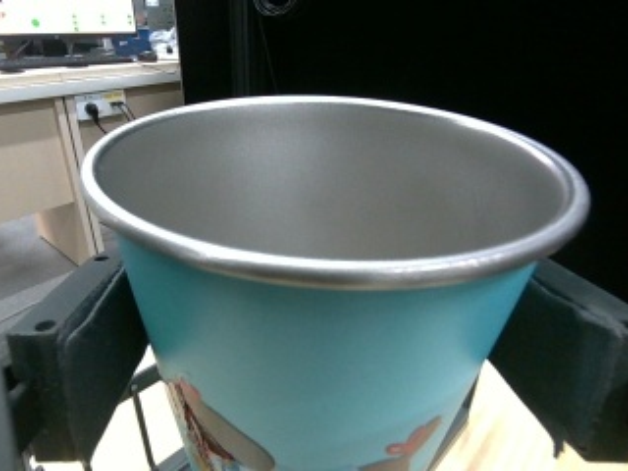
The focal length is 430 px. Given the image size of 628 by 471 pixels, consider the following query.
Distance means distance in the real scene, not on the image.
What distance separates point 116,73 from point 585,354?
157.2 centimetres

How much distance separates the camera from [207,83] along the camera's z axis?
1.290 m

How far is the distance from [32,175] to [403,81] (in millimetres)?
1149

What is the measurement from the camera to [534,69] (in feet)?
2.539

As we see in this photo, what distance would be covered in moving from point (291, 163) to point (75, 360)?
7.7 cm

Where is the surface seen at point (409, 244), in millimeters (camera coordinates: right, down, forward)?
(25, 2, 117)

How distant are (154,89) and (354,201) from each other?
5.164 feet

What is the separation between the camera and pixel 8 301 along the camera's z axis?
1.427 meters

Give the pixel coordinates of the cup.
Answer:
(332, 324)

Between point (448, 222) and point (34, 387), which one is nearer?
point (34, 387)

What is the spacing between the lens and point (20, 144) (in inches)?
47.77

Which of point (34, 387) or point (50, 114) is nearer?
point (34, 387)

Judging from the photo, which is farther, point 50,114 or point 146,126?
point 50,114

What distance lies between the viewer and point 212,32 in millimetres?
1219

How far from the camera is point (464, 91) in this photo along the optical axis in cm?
86.7

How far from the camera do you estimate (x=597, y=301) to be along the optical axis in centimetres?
7.3

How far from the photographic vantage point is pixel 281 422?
62mm

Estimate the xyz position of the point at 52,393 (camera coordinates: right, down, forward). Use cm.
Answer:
(-4.0, 2.4, 6.1)
